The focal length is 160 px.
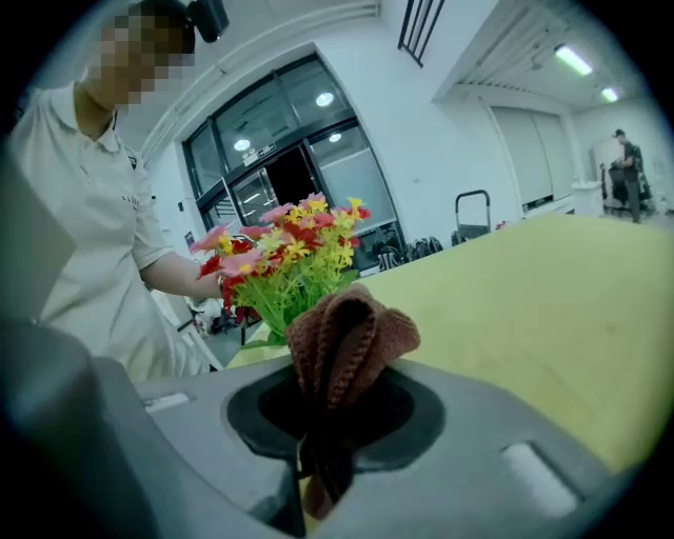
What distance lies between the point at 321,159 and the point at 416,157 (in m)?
1.50

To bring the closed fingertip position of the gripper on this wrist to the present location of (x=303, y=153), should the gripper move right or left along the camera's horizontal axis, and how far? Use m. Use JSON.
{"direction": "left", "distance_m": 0.585}

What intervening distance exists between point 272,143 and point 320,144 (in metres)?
0.85

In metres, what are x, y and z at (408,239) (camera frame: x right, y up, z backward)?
(1.060, 0.485, -2.315)

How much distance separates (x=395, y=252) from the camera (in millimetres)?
2233

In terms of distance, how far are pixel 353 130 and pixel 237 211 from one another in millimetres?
2563

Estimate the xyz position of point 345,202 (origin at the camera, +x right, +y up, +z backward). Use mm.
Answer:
(114, 1145, -2542)

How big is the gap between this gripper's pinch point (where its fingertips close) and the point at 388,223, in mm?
2780

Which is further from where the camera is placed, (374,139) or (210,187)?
(210,187)

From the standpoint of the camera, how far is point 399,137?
1.83m

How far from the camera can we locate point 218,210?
2.78m

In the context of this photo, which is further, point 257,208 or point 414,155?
point 257,208

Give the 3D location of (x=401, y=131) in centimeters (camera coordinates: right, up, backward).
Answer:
(91.4, 204.7, -179.3)

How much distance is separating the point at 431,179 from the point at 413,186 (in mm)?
312

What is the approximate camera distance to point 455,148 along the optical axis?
175.1 cm

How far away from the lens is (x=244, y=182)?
101.05 inches

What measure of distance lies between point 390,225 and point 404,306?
8.634ft

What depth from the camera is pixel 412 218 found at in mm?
2203

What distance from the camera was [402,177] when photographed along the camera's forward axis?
2034mm

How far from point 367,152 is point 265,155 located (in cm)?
173.8

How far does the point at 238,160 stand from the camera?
238.4 cm

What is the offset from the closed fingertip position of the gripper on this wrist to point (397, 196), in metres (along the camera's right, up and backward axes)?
(0.863, 1.149, -2.028)

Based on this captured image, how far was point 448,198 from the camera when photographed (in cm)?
202.8
